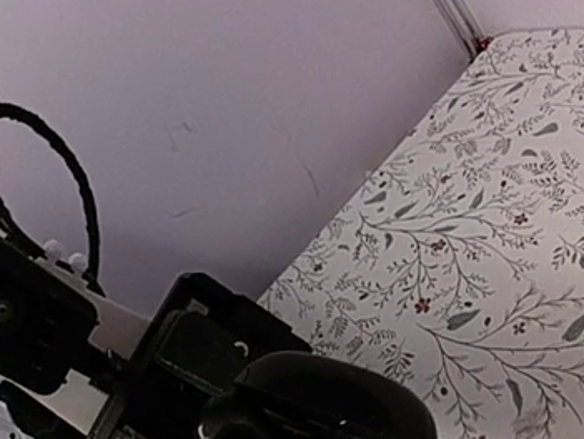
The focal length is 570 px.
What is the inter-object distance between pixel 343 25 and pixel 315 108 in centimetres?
12.9

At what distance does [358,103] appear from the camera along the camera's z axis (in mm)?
810

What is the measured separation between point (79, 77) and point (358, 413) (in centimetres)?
61.0

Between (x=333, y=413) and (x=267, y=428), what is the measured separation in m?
0.021

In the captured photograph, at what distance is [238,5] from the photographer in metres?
0.697

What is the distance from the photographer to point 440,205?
2.004 feet

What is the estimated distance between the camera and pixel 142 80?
65.9 centimetres

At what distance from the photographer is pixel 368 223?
673 mm

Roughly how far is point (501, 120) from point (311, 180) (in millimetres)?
277

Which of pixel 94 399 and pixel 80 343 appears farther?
pixel 94 399

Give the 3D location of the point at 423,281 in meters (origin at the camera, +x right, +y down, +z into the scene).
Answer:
(0.128, 0.060, 0.543)

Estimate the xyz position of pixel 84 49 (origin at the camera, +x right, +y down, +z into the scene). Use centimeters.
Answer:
(-24.4, -20.2, 61.9)

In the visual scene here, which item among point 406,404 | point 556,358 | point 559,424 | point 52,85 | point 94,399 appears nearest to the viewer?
point 406,404

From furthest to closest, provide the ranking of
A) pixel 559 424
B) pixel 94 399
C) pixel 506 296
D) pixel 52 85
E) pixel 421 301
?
1. pixel 52 85
2. pixel 421 301
3. pixel 506 296
4. pixel 559 424
5. pixel 94 399

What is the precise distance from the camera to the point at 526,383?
1.280 ft

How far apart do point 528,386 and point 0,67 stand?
62.2 centimetres

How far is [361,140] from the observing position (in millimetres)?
822

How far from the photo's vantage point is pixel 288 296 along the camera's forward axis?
0.670 meters

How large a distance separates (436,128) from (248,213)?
10.80 inches

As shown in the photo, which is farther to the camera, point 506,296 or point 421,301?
point 421,301

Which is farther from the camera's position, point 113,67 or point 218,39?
point 218,39

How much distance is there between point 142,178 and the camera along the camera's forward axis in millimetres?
683

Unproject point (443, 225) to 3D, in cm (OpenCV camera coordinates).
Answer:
(15.9, 0.6, 58.3)
